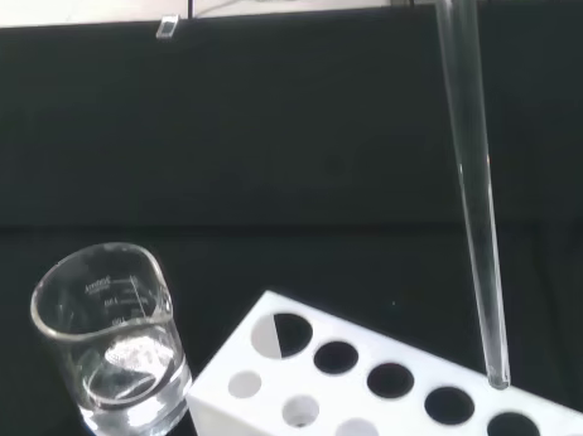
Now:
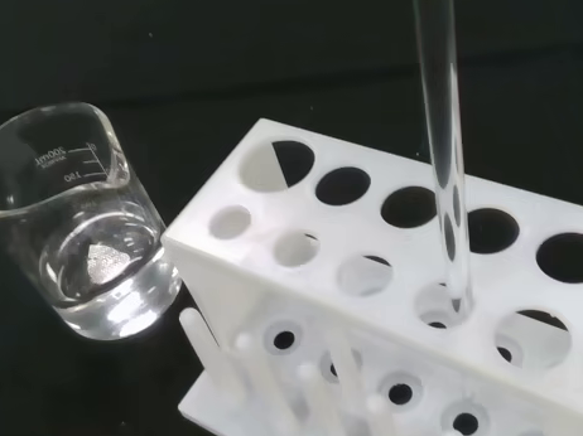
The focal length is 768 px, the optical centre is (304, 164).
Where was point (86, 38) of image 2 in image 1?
[107, 166]
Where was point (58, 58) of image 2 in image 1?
[81, 182]
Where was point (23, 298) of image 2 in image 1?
[46, 401]
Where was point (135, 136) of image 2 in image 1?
hidden
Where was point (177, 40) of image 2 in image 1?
[188, 178]
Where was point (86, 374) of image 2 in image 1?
out of view
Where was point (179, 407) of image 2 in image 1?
out of view
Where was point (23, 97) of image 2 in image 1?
[48, 215]
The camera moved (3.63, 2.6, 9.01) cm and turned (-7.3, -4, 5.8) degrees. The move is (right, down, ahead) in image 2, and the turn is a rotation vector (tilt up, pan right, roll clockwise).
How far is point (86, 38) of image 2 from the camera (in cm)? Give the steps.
In image 1: (107, 166)
Lens distortion: small
Corrected for the turn = (107, 166) rotated by (7.3, 4, -5.8) degrees = (158, 86)
Disparity in x = 158 − 86 = 72 px
Pixels from centre = 158 − 304 = -146 px
Depth = (focal length × move right − pixels from centre × move ahead) / disparity = (768 × 3.63 − (-146) × 9.01) / 72 = (2787.84 − (-1315.46)) / 72 = 4103.3 / 72 = 57.0 cm
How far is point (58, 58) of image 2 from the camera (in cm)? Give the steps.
In image 1: (81, 182)
Lens distortion: small
Corrected for the turn = (81, 182) rotated by (7.3, 4, -5.8) degrees = (135, 104)
Disparity in x = 135 − 58 = 77 px
Pixels from centre = 135 − 304 = -169 px
Depth = (focal length × move right − pixels from centre × move ahead) / disparity = (768 × 3.63 − (-169) × 9.01) / 77 = (2787.84 − (-1522.69)) / 77 = 4310.53 / 77 = 56.0 cm
